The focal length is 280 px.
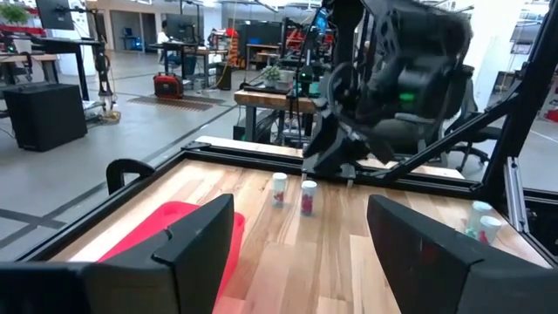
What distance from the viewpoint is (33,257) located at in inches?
14.66

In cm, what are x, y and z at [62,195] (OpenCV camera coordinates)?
(-164.0, 27.5, 209.5)

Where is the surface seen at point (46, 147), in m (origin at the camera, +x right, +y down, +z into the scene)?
(-2.365, -0.115, 2.817)

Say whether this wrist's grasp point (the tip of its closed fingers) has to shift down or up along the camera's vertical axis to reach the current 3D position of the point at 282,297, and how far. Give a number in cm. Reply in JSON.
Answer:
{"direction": "down", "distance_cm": 16.0}

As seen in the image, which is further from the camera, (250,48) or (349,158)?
(250,48)

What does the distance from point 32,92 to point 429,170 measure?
11.279ft

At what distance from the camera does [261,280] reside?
1.274ft

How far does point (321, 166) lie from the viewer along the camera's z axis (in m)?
0.684

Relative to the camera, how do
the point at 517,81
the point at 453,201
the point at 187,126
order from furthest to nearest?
the point at 187,126 > the point at 453,201 > the point at 517,81

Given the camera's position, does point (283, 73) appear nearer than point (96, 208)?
No

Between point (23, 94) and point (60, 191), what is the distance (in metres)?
1.188

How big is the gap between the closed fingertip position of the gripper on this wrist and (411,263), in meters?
0.043

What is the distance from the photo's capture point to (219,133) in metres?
3.501

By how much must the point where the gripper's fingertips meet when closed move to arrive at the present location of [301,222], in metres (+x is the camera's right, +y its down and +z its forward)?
(0.027, 0.098, 0.412)

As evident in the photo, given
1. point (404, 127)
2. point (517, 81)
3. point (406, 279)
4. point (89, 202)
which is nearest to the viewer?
point (406, 279)

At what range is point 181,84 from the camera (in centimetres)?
503.1

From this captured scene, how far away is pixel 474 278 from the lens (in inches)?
2.21

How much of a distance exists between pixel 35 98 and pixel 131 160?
9.629 feet

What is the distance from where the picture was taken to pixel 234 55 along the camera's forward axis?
16.195 feet

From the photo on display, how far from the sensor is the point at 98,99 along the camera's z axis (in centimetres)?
407.7

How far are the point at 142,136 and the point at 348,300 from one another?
3.518 m

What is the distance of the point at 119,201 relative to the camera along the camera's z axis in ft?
1.708

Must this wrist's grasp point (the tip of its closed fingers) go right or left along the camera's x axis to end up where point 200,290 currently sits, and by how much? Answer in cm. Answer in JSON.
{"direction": "left", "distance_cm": 3.1}

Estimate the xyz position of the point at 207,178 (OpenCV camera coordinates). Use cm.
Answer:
(-17.0, 4.5, 66.0)

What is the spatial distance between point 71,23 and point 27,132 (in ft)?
5.149

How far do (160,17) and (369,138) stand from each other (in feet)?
18.248

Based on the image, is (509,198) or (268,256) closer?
(268,256)
